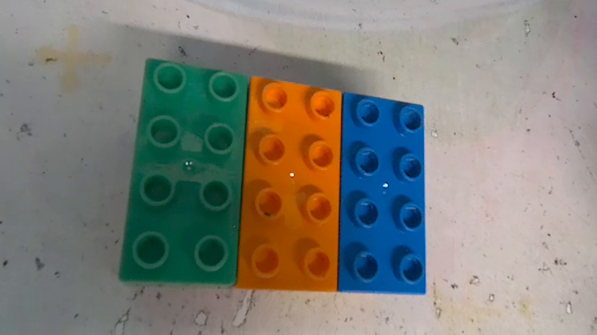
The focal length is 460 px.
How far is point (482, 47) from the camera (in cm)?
23.5
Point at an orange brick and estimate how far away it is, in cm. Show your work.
Position in the image: (295, 116)
Opposite edges: (286, 289), (297, 85)
Span in the image = √((297 − 286)² + (289 − 85)²) = 204 px
True span ≈ 6.2 cm
Depth = focal length × true span ÷ span in the image = 460 × 6.2 ÷ 204 = 14.0 cm
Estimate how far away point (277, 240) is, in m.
0.144
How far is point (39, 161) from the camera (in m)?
0.163
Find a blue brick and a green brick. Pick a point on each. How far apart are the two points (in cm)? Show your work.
Blue brick: at (382, 198), depth ≈ 15.8 cm
Green brick: at (185, 198), depth ≈ 13.8 cm
Gap across the image ≈ 6.1 cm
Depth gap = 15.8 − 13.8 = 2.0 cm
Total distance = √(gap across the image² + depth gap²) = √(6.1² + 2.0²) = 6.4 cm
